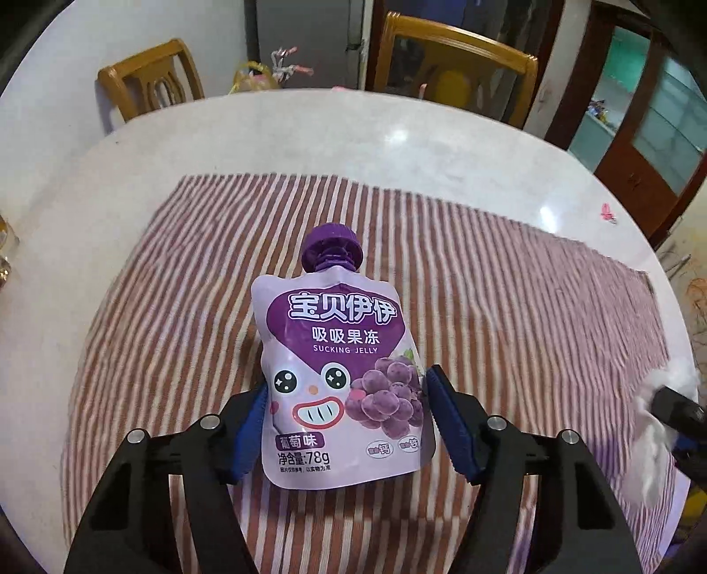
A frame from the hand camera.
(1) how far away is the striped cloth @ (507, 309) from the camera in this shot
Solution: Looks like 17.4 centimetres.
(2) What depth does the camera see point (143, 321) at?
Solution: 14.9 centimetres.
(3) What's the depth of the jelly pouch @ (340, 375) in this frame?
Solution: That's 10.3 centimetres.
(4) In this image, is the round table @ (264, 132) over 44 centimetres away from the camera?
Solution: No.
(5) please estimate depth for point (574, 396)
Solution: 14.0 centimetres or so.
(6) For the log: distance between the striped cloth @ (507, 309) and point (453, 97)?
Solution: Close to 64.4 centimetres.
